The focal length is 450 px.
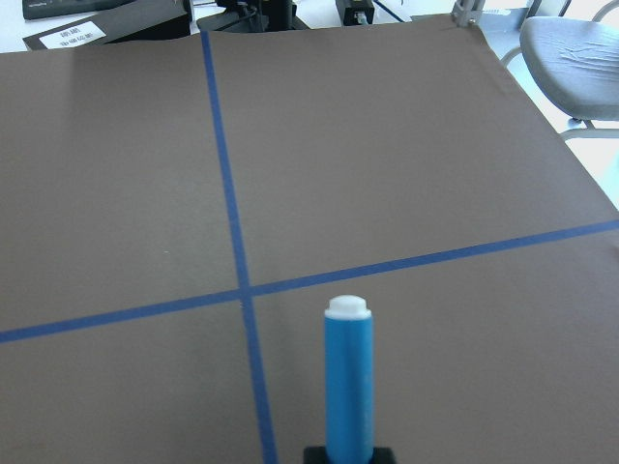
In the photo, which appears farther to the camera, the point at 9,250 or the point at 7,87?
the point at 7,87

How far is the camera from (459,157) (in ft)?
1.726

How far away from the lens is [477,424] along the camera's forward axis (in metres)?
0.346

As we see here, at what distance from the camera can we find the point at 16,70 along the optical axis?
0.567 meters

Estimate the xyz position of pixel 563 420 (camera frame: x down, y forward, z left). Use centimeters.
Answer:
(15.1, 35.2, -20.1)

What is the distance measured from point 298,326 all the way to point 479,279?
18.0cm

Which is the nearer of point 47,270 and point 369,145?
point 47,270

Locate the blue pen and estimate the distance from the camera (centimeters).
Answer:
[348,386], 14.5 centimeters

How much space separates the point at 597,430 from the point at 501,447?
82 mm

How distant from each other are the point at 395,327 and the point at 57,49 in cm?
56.7

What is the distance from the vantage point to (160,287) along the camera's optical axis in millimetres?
398

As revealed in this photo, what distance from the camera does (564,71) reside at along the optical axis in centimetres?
127.2

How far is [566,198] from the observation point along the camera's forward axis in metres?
0.497

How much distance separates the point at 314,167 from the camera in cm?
50.0

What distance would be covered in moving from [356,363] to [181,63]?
21.95 inches

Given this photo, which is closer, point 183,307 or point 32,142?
point 183,307

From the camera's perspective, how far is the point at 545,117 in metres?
0.581

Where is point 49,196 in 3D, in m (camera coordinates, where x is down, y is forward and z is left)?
(-0.034, 0.450, 0.263)
